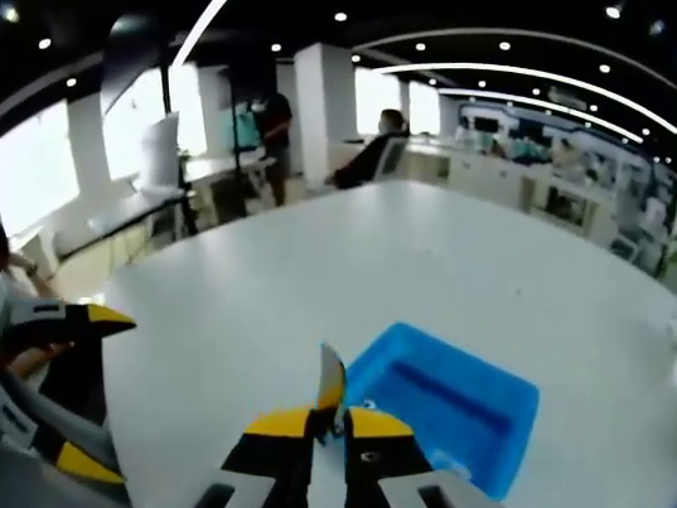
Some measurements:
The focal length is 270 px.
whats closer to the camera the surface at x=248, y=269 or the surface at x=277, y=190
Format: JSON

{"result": "surface at x=248, y=269"}

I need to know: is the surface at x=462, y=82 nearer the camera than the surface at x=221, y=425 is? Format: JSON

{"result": false}

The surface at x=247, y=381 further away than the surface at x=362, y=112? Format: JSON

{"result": false}

